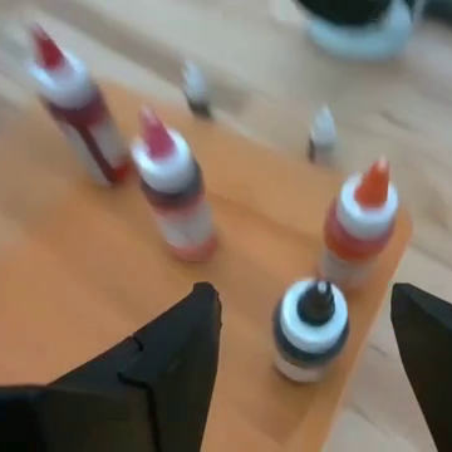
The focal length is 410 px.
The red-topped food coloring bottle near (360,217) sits 8.9 cm from the gripper's fingertips.
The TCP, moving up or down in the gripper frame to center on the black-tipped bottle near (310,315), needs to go 3.3 cm down.
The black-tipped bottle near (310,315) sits 5.4 cm from the gripper's fingertips.
